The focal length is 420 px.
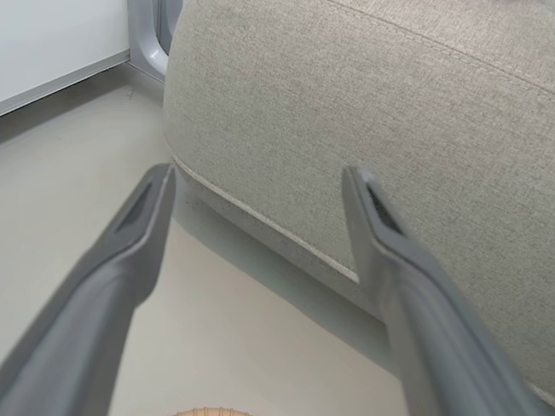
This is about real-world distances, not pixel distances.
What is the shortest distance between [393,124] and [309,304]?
0.902 feet

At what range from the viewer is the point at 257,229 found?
0.449m

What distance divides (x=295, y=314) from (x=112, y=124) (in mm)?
400

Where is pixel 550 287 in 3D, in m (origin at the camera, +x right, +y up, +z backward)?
(0.187, -0.054, -0.302)

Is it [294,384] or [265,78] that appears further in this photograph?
[294,384]

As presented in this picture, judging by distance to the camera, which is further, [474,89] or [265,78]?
[265,78]

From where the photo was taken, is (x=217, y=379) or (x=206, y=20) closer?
(x=206, y=20)

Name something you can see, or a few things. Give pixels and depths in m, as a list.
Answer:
- seat (468, 143): 0.279 m

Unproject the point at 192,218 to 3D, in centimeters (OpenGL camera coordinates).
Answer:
(-11.2, -1.3, -54.4)

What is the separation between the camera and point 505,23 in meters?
0.280

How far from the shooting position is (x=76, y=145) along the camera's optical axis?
0.579 m

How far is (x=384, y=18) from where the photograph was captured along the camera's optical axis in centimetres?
28.6

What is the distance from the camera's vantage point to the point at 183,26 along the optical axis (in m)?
0.362

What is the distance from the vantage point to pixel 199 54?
0.349 meters

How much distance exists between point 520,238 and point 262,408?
0.280m

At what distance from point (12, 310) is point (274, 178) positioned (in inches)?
12.00

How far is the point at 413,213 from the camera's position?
322mm

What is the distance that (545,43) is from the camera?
0.273 meters
